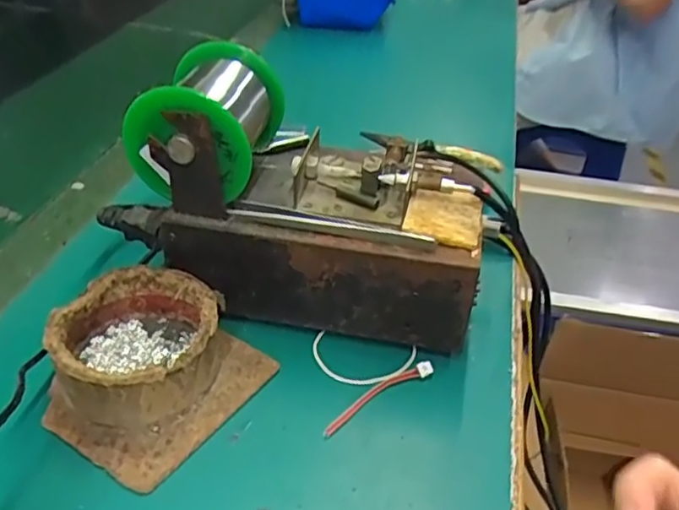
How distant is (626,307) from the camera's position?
989 millimetres

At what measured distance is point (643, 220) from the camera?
1.283 metres

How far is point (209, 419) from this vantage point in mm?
328

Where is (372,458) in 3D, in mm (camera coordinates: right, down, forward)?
(16, 102, 317)

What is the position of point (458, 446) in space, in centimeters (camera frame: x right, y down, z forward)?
(6.2, 10.0, 33.2)

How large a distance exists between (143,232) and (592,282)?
95.0 cm

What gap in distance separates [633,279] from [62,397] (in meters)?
1.062

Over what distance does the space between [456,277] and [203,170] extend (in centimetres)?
14.6

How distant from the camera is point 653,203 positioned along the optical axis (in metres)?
1.299

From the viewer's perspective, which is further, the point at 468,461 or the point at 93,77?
the point at 93,77

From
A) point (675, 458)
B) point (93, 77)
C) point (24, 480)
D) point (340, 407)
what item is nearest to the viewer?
point (24, 480)

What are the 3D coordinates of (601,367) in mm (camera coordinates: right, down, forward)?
(422, 181, 1018)

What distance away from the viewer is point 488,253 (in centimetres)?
45.6

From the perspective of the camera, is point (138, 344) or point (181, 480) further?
point (138, 344)

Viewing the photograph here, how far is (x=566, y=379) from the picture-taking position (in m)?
1.042

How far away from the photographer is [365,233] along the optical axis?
34.3 centimetres

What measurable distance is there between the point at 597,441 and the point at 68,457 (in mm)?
1019

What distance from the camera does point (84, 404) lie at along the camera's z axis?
0.323m

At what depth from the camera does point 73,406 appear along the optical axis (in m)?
0.324

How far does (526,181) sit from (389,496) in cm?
106.6

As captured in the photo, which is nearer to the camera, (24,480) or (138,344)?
(24,480)

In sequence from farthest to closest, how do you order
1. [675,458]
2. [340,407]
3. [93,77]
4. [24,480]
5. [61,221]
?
[675,458] > [93,77] > [61,221] > [340,407] > [24,480]

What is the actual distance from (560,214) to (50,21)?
1003mm
